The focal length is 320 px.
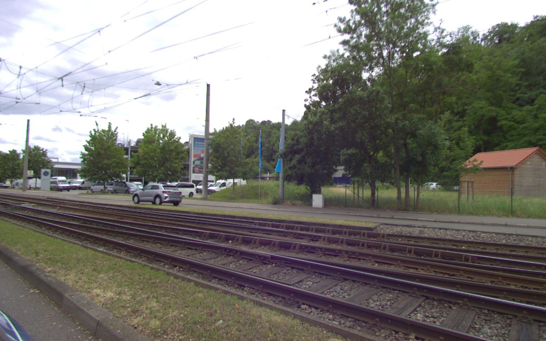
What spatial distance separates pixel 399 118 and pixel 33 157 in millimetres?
62528

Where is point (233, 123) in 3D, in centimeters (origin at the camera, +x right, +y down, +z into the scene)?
(-382, -448, 3151)

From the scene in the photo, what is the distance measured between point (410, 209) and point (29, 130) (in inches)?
2242

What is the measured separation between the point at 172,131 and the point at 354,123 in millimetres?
23212

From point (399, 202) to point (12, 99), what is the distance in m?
24.1

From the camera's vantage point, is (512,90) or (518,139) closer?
(518,139)

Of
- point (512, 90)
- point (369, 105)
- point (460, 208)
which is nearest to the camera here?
point (369, 105)

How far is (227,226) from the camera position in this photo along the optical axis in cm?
1154

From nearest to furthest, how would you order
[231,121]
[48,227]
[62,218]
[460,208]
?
[48,227] < [62,218] < [460,208] < [231,121]

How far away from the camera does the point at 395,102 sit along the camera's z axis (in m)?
21.0

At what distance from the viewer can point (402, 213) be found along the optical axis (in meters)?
20.4

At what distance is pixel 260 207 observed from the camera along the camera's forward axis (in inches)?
976

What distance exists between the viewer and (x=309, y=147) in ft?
82.1

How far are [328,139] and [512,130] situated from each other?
43.0 meters

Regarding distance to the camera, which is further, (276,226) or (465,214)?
(465,214)

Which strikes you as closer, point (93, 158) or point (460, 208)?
point (460, 208)

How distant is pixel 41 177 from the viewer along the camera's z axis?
178ft

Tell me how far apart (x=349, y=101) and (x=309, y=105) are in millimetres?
4463

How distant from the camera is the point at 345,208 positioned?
23.0 metres

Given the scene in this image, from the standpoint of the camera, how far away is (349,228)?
11668mm

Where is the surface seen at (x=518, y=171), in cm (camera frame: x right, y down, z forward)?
(2194, 7, 2903)

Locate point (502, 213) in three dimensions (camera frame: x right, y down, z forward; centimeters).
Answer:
(1302, 236, 1837)

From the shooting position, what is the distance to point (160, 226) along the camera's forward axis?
12197mm
